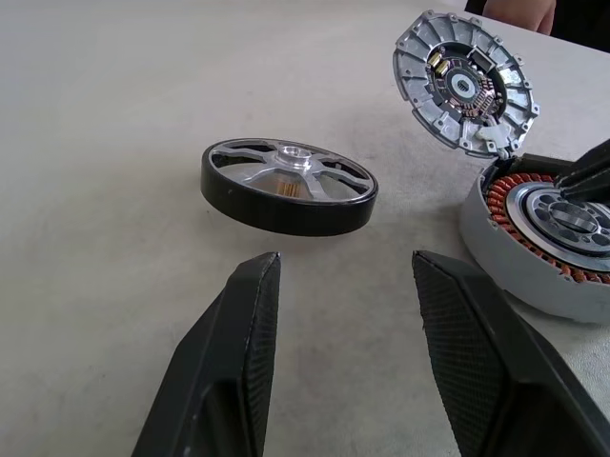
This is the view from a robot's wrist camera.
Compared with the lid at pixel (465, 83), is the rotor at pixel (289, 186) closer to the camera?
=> yes
